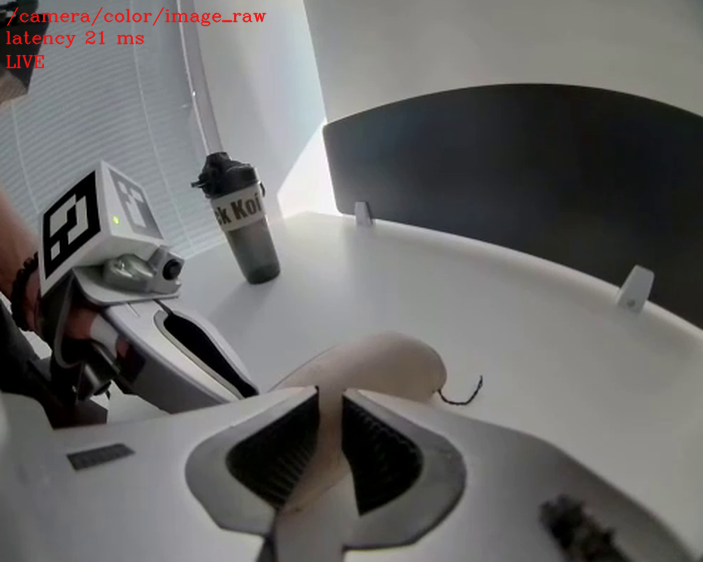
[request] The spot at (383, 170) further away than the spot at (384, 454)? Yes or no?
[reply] yes
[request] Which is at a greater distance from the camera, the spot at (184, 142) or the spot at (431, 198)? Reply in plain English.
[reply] Of the spot at (184, 142) and the spot at (431, 198), the camera is farther from the spot at (184, 142).
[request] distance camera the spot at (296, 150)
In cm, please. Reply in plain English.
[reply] The spot at (296, 150) has a depth from the camera of 66.9 cm.
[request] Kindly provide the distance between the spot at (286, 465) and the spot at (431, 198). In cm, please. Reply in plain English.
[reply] The segment joining the spot at (286, 465) and the spot at (431, 198) has a length of 41.5 cm.
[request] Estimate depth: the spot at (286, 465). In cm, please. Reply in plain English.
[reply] The spot at (286, 465) appears at a camera distance of 7.6 cm.
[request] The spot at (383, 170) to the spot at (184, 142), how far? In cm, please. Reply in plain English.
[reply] The actual distance between the spot at (383, 170) and the spot at (184, 142) is close to 58.1 cm.
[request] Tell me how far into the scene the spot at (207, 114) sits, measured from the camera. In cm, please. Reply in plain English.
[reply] The distance from the camera to the spot at (207, 114) is 45.7 cm.
